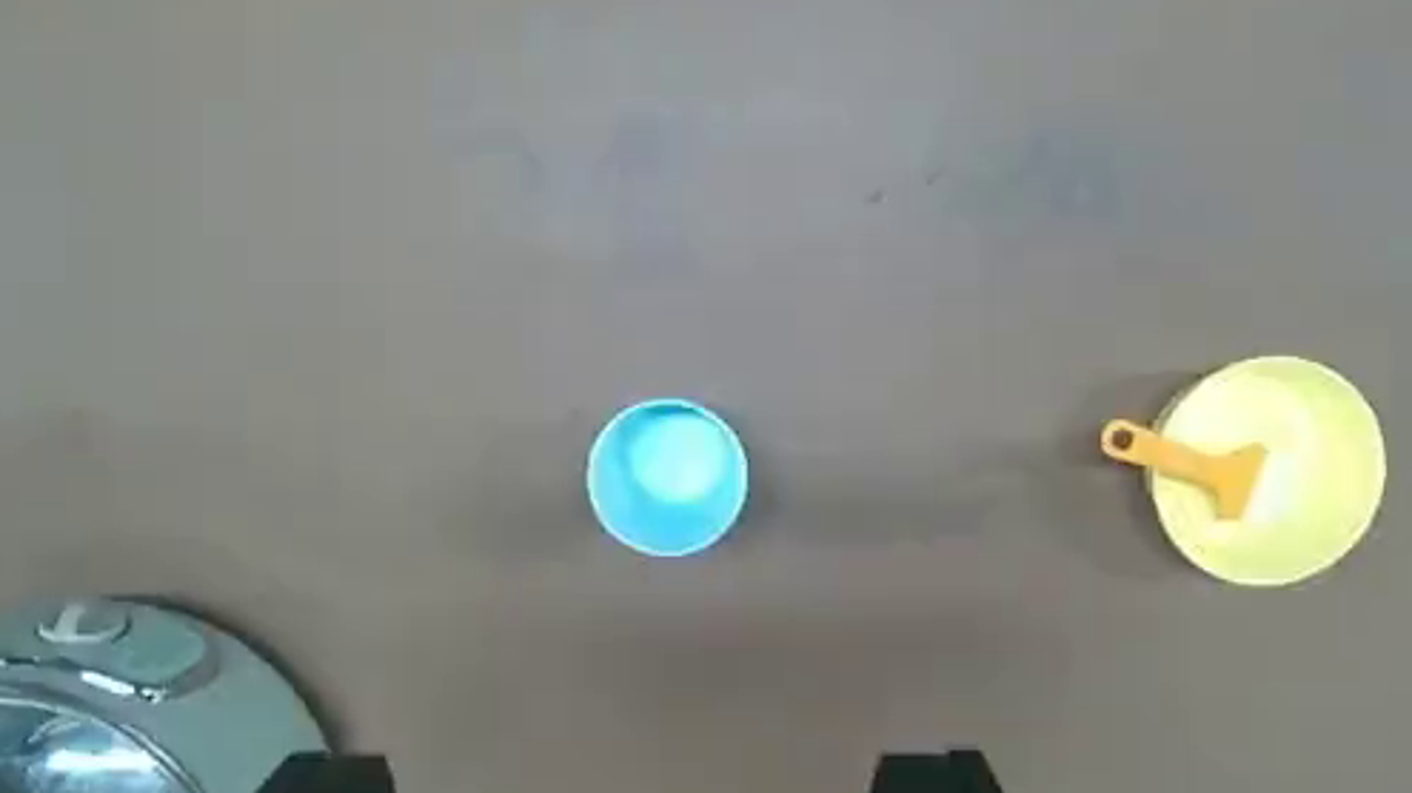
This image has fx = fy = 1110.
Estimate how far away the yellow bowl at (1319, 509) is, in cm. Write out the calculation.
Physical size ≈ 11.9 cm
Edges: (1267, 357), (1267, 586)
Apparent size = 586 - 357 = 229 px
Distance from the camera = focal length · physical size / apparent size = 1110 · 11.9 / 229 = 57.7 cm
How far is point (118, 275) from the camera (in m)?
0.604
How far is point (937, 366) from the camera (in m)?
0.600
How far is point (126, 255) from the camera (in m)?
0.602
